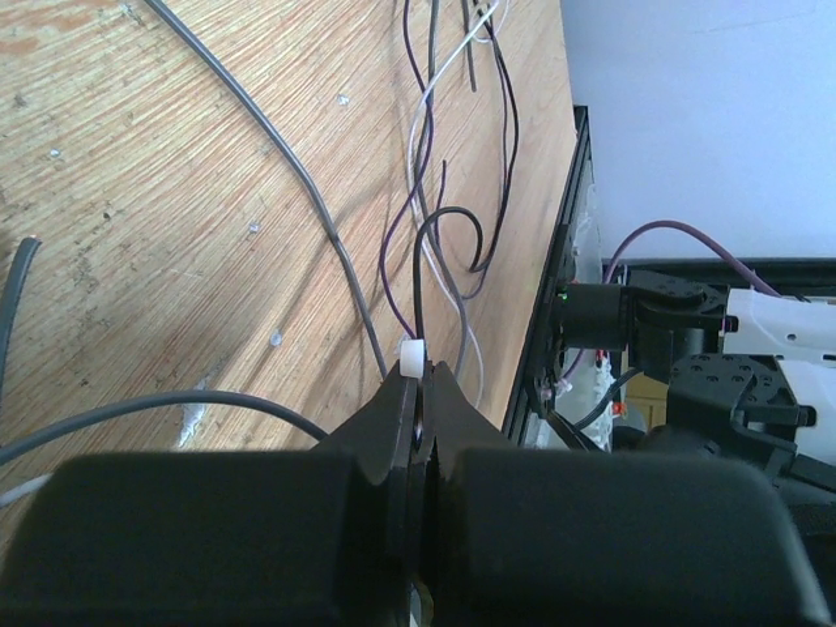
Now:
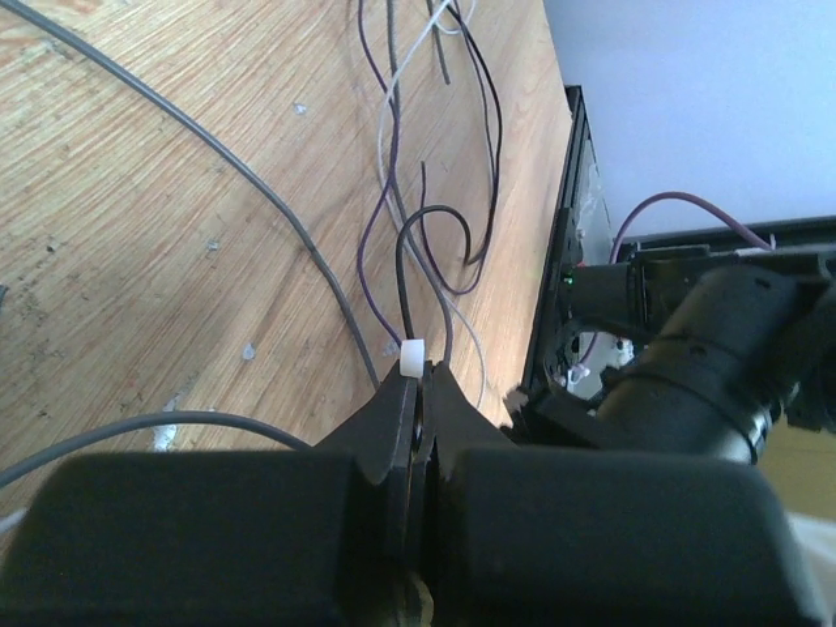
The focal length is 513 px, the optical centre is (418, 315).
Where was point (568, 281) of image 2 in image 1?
[563, 296]
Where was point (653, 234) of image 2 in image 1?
[646, 259]
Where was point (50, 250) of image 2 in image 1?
[106, 216]
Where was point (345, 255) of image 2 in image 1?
[369, 250]
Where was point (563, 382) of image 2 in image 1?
[550, 395]
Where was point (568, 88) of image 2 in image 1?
[576, 107]
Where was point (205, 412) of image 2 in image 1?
[233, 393]
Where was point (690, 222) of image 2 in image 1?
[682, 251]
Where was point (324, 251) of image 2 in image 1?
[351, 245]
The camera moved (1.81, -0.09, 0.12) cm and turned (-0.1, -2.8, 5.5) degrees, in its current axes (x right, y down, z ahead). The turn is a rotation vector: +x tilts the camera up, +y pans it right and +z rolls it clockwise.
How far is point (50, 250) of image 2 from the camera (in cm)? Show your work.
Match in image 1: (106, 216)
Lens distortion: small
Without the rotation = (106, 216) rotated by (0.1, 2.8, -5.5) degrees = (132, 246)
Disparity in x = 132 - 50 = 82 px
Pixels from centre = 132 - 418 = -286 px
Depth = (focal length · move right - pixels from centre · move ahead) / disparity = (513 · 1.81 - (-286) · 0.12) / 82 = (928.53 - (-34.32)) / 82 = 962.85 / 82 = 11.7 cm
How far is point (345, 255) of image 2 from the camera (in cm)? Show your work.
Match in image 1: (369, 250)
Lens distortion: small
Without the rotation = (369, 250) rotated by (0.1, 2.8, -5.5) degrees = (388, 253)
Disparity in x = 388 - 345 = 43 px
Pixels from centre = 388 - 418 = -30 px
Depth = (focal length · move right - pixels from centre · move ahead) / disparity = (513 · 1.81 - (-30) · 0.12) / 43 = (928.53 - (-3.6)) / 43 = 932.13 / 43 = 21.7 cm
